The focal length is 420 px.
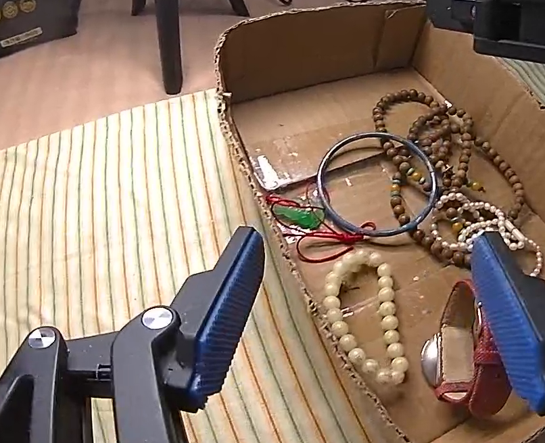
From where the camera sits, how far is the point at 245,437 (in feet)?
0.595

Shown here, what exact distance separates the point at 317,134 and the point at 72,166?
0.169m

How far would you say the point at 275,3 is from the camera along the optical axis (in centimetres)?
37.4

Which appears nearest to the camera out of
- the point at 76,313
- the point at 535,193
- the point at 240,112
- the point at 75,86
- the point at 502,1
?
the point at 502,1

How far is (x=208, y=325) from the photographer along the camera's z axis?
0.089 meters

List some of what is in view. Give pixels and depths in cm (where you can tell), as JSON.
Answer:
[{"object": "cream bead bracelet", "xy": [367, 323]}, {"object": "red-strapped watch", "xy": [462, 357], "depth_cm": 18.1}, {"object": "blue bangle", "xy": [378, 184]}, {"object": "pearl strand", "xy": [489, 222]}]

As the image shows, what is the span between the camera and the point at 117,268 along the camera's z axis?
0.226 m

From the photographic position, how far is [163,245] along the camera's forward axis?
0.234 meters

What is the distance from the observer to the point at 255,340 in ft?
0.677

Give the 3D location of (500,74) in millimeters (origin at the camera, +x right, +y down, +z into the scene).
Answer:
(147, -93, 229)

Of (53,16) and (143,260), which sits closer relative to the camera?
(143,260)

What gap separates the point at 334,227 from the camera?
0.236 metres

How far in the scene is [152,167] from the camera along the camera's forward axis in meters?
0.261

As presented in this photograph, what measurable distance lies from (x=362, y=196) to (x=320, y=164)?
32 millimetres

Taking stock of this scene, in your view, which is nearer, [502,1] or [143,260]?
[502,1]

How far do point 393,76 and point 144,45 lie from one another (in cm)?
22.0

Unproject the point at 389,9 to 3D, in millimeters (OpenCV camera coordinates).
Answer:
(80, -151, 262)

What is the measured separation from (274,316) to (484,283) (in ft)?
0.422
